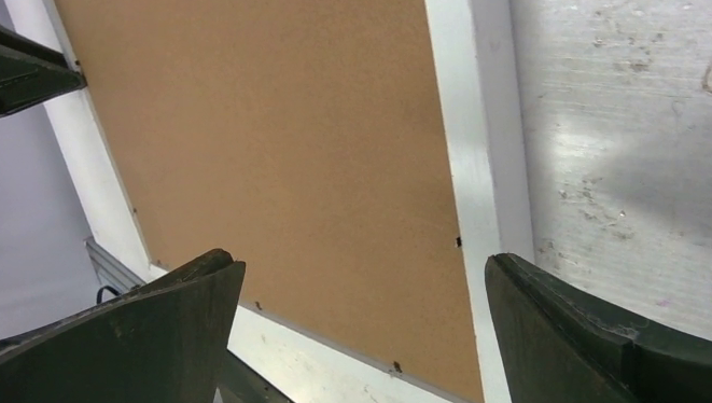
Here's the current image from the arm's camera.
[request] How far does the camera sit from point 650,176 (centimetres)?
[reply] 15.0 cm
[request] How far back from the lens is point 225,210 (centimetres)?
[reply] 33.7 cm
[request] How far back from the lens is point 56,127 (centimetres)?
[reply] 67.7 cm
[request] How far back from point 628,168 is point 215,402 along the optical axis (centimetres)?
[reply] 44.9 cm
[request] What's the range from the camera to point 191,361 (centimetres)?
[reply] 11.1 cm
